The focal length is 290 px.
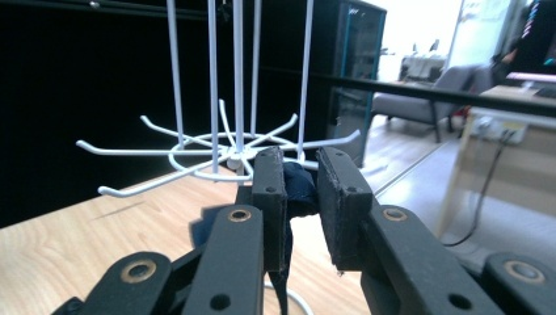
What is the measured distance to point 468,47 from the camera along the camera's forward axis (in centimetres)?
331.0

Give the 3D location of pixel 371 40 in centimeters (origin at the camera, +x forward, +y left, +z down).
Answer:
(162.9, -54.1, -67.2)

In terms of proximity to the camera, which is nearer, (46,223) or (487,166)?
(46,223)

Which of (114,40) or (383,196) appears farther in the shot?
(383,196)

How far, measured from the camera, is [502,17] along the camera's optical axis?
10.067ft

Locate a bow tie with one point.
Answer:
[298,190]

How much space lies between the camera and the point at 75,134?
3.283 feet

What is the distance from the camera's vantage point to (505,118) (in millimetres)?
1084

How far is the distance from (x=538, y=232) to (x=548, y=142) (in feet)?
2.362

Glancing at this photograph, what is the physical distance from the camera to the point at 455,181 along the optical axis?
4.214 feet

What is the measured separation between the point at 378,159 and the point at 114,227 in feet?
7.461

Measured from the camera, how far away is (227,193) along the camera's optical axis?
558 millimetres

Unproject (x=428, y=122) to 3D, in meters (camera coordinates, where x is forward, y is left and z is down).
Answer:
(2.754, -1.462, -0.335)

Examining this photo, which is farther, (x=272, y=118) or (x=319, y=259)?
(x=272, y=118)

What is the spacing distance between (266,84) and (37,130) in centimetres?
93.7

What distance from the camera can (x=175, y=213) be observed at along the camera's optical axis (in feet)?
1.608

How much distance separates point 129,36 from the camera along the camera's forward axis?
1035 mm

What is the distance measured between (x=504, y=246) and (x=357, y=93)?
104.8 centimetres
